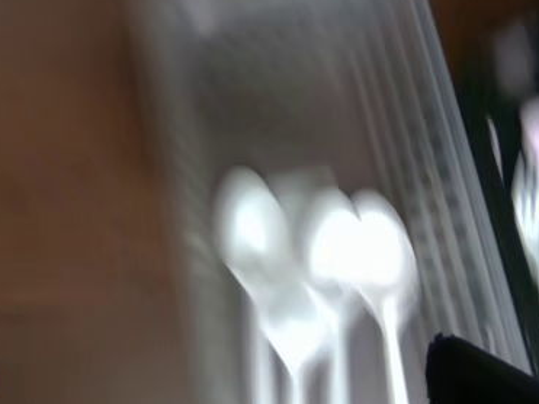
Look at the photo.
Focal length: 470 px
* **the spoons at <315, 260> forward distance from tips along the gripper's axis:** 171 mm
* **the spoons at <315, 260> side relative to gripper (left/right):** right
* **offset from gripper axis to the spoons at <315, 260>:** right 69 mm, down 90 mm
